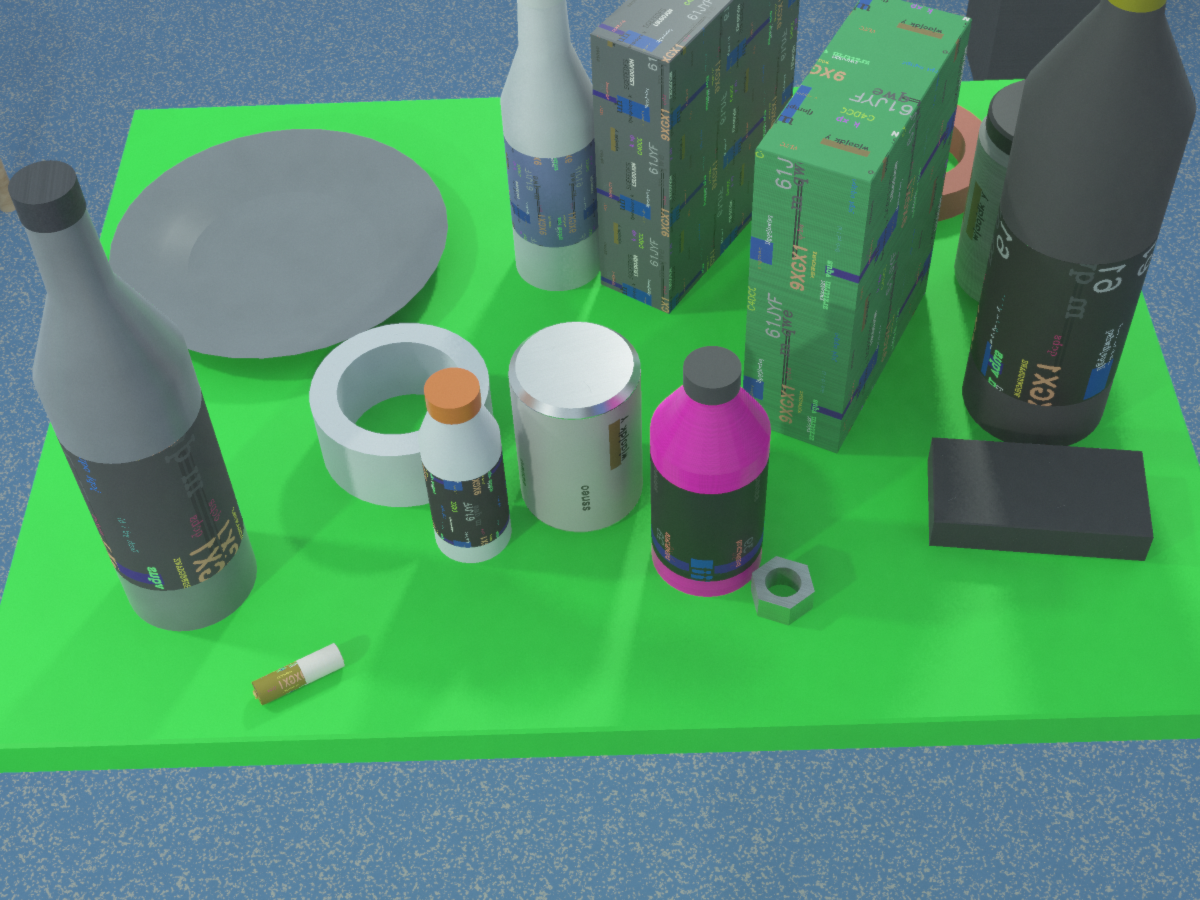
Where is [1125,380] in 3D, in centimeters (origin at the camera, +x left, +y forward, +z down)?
(-33.4, 103.2, -4.4)

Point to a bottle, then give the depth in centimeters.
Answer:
[131, 419], 79.5 centimeters

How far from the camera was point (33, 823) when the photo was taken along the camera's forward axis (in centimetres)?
179.7

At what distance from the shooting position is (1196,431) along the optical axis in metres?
2.110

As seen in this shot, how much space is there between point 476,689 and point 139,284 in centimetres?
39.5

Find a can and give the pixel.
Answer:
[578,425]

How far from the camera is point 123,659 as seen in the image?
918 millimetres

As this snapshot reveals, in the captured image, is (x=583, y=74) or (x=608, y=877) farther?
(x=608, y=877)

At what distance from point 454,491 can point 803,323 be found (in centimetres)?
22.1

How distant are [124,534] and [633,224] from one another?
0.378m

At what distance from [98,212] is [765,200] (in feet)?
5.927

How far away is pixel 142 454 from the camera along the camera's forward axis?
2.672ft

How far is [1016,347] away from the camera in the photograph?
0.943 m

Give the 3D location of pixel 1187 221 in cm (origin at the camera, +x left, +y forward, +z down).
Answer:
(-85.7, 236.9, -33.3)

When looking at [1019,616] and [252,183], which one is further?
[252,183]

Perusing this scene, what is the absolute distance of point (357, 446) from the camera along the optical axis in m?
0.952

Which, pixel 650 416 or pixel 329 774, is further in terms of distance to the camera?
pixel 329 774

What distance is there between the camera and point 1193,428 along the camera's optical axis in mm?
2113

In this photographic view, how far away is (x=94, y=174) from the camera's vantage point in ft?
8.250
